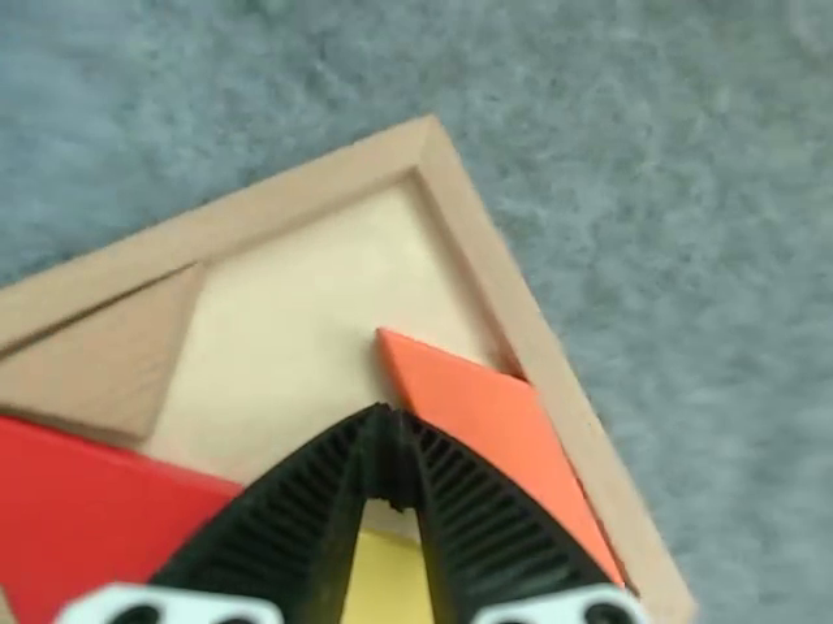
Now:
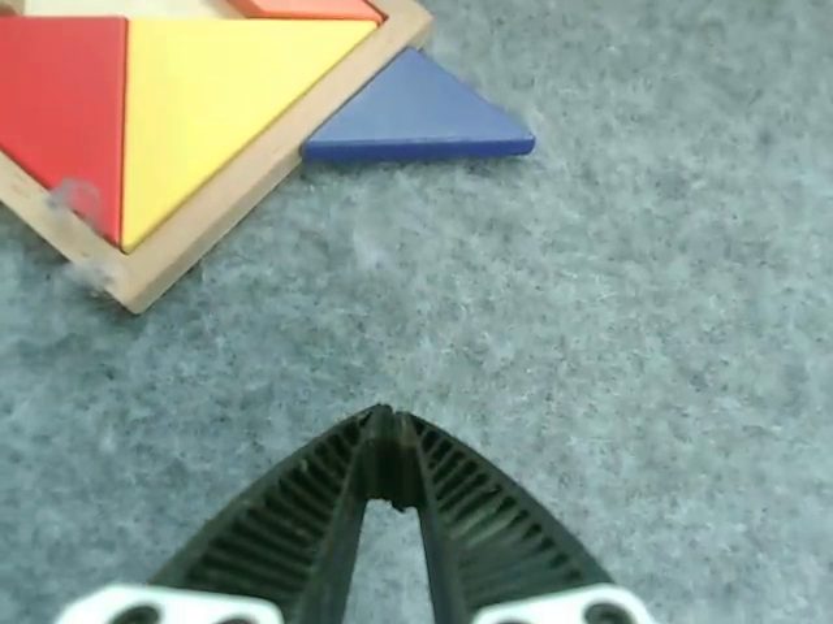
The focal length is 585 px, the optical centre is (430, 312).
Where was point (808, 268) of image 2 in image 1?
out of view
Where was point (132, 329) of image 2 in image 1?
out of view
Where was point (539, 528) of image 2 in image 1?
on the gripper
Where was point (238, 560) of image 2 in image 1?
on the gripper
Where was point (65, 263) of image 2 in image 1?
out of view
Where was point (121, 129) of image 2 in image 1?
out of view
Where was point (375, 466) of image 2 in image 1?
on the gripper
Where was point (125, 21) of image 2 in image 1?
hidden
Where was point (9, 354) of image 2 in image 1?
out of view
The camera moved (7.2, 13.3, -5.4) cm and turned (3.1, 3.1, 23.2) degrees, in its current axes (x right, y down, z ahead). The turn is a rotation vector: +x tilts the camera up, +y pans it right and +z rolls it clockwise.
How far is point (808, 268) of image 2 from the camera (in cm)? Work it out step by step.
Same point in image 1: out of view, so can't triangulate
Depth ~ 18.0 cm
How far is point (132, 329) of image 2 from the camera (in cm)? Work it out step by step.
Same point in image 1: out of view, so can't triangulate
Depth ~ 14.8 cm
